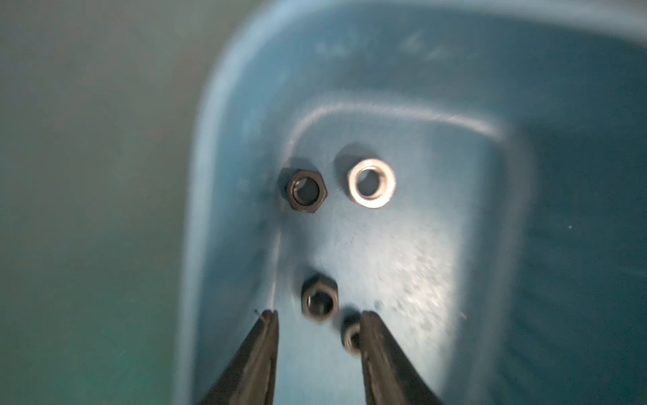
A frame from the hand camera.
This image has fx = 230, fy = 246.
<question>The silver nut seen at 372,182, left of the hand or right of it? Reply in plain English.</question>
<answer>I'm going with right.</answer>
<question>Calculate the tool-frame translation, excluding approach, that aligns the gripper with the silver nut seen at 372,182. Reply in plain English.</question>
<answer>The alignment correction needed for the silver nut seen at 372,182 in the gripper's own frame is 2.9 centimeters to the right and 3.8 centimeters up.</answer>
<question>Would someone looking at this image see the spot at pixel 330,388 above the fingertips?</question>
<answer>No.</answer>
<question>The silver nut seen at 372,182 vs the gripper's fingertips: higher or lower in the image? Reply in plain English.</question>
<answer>In the image, the silver nut seen at 372,182 appears higher than the gripper's fingertips.</answer>
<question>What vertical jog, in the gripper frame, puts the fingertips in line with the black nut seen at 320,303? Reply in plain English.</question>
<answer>The up/down move of the end effector in its own frame that lines it up with the black nut seen at 320,303 is 2.1 centimeters down.</answer>
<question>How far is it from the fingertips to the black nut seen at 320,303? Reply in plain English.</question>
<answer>About 3.4 centimeters from the black nut seen at 320,303.</answer>
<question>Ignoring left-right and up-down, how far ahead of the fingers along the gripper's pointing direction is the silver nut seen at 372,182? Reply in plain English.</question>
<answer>5.1 centimeters.</answer>
